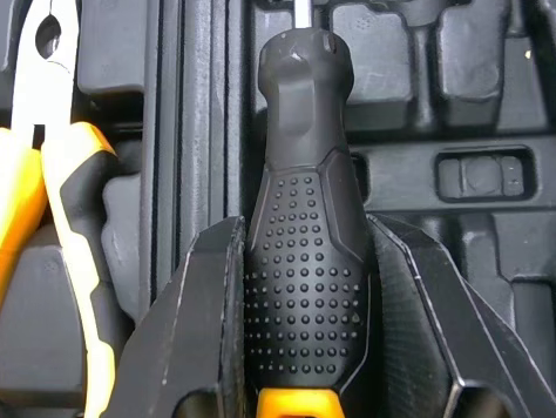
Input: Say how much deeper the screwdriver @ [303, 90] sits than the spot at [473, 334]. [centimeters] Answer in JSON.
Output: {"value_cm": 2.9}
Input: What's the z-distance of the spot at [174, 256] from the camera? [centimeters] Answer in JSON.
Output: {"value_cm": 10.6}
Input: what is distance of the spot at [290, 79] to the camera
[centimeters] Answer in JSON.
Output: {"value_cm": 9.0}
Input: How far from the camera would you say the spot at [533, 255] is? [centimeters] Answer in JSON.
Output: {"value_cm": 10.7}
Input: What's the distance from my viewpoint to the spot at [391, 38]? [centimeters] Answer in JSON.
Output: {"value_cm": 10.9}
